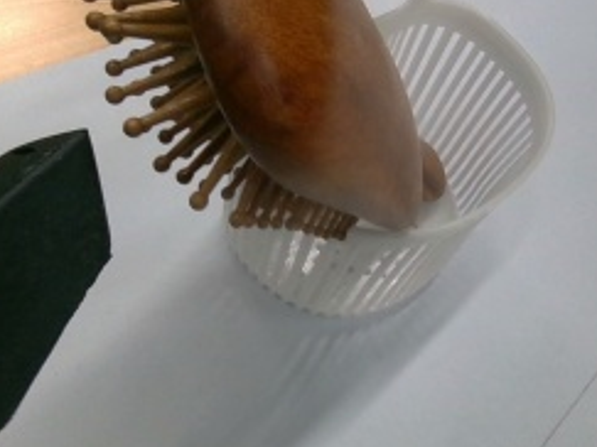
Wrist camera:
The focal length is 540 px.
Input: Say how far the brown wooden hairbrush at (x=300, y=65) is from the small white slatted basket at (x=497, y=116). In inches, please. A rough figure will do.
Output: About 8 inches.
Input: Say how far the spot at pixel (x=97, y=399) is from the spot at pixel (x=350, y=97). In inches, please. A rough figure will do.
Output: About 7 inches.
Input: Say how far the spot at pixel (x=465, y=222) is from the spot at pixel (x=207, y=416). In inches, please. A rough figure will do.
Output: About 5 inches.
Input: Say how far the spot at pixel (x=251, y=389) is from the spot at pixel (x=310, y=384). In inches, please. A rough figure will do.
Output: About 1 inch.
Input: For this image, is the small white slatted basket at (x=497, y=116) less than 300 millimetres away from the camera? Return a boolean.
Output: True
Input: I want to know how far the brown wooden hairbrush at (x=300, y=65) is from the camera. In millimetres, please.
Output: About 73 millimetres.
